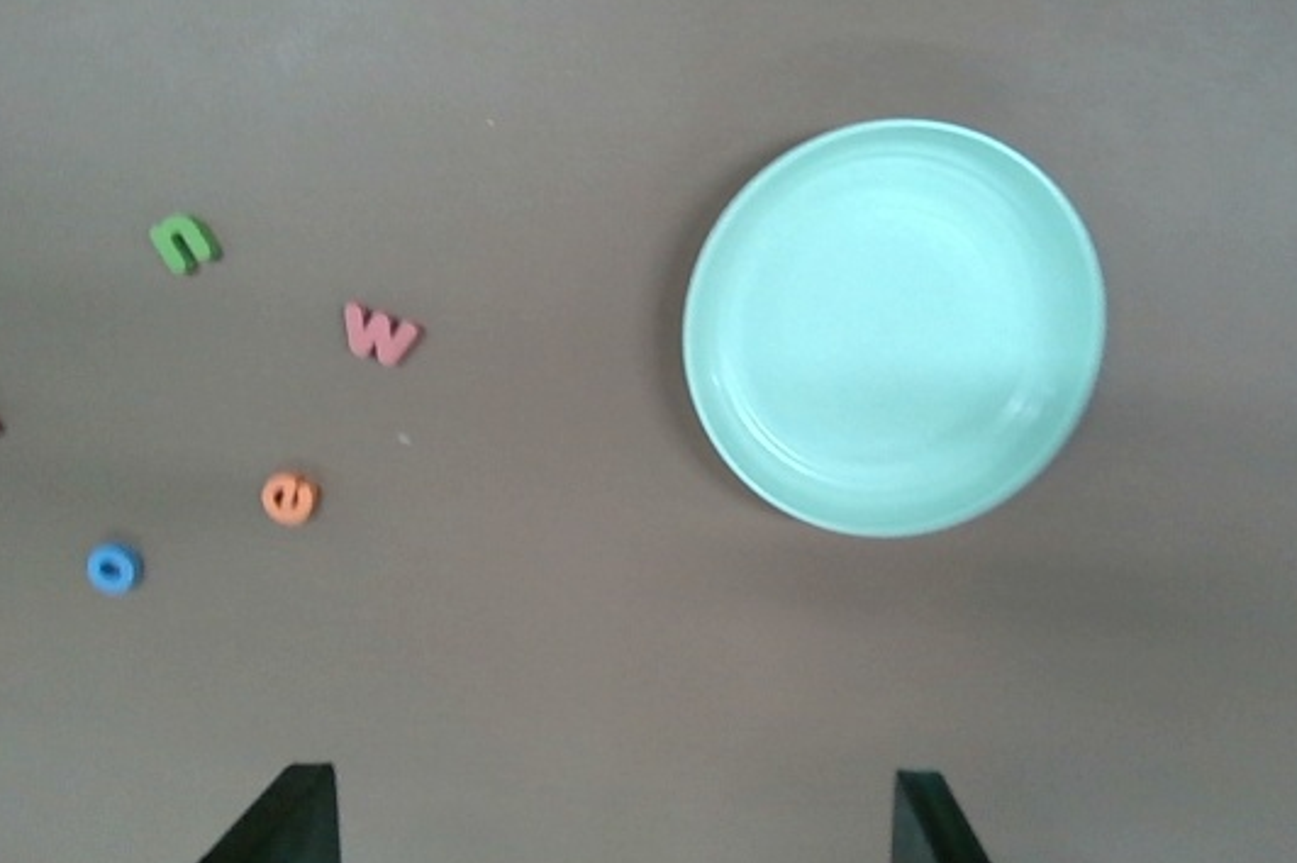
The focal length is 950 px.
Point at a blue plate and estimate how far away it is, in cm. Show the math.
Pixel: (893, 303)
Edge pixels: (683, 327), (1103, 327)
Apparent span = 1103 - 683 = 420 px
Physical span ≈ 19.8 cm
Distance from the camera = focal length · physical span / apparent span = 950 · 19.8 / 420 = 44.8 cm
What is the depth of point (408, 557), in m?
0.51
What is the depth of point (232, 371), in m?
0.48
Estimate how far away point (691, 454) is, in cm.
48.9
